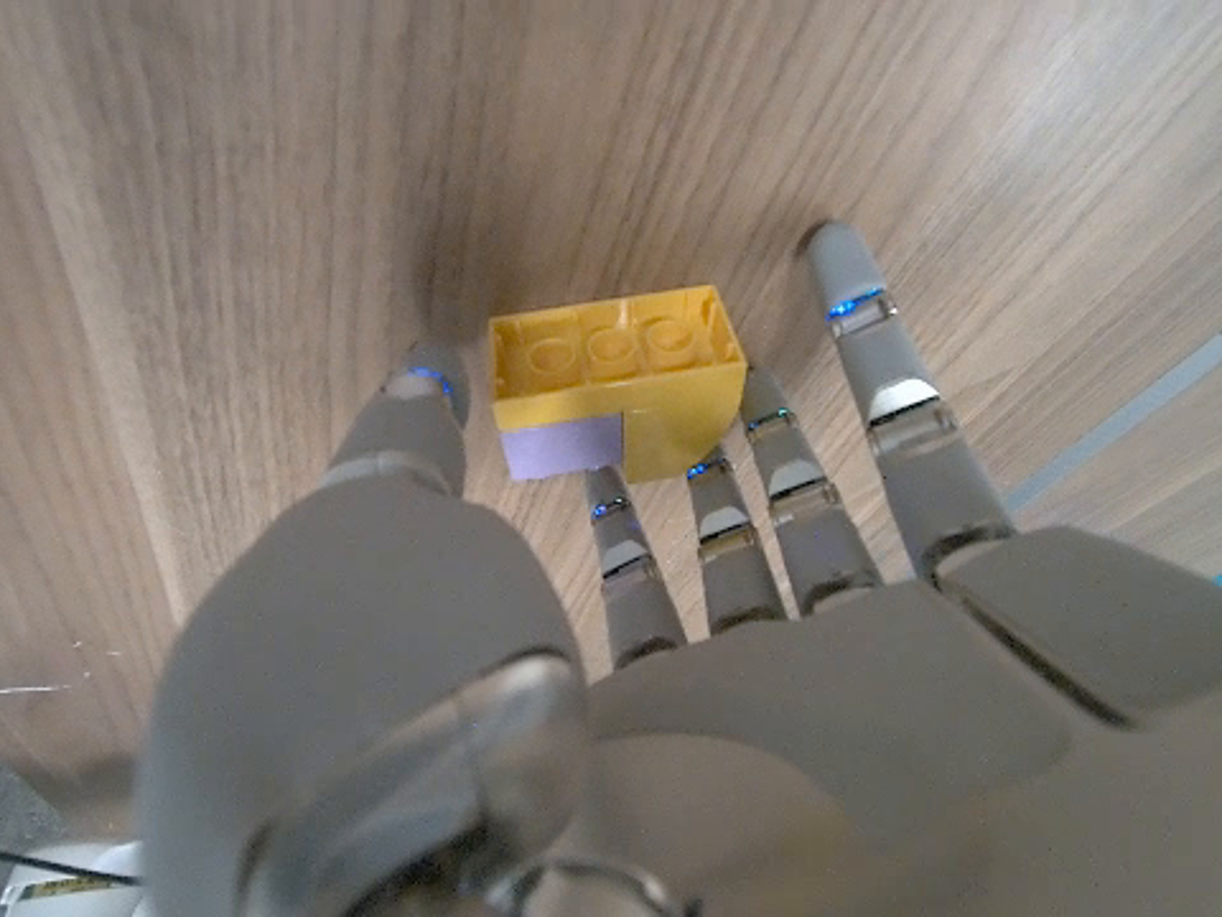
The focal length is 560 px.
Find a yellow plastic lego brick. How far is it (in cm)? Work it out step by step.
Location: (637, 357)
Endpoints: (494, 409), (743, 373)
Size in the image = sqrt((743 - 494)^2 + (409 - 373)^2) = 252 px
Physical size: about 6.1 cm
Depth = focal length * physical size / size in the image = 560 * 6.1 / 252 = 13.6 cm
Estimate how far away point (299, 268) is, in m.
0.137
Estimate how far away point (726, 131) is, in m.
0.128
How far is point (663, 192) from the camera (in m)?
0.136
